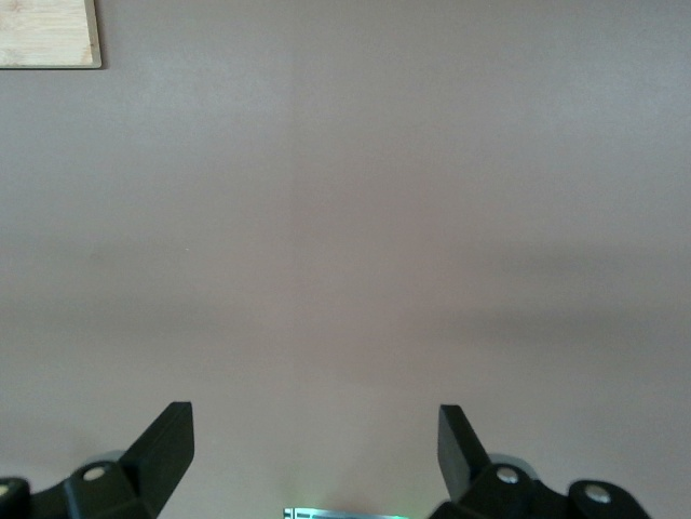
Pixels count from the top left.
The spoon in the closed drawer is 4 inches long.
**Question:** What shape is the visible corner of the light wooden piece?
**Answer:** It is roughly a right angle with a slightly rounded tip.

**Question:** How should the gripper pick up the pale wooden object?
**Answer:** Move toward the top left until the whole piece is in view, then grip it firmly by opposite edges.

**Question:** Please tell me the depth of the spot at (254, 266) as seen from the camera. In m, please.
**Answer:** 0.549 metres.

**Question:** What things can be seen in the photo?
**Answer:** Light wooden piece, black gripper fingers, shiny greenish strip, grey surface

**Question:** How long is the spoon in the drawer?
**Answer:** The spoon is 4 inches long.

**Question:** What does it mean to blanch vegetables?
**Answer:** Boil briefly, then cool in ice water

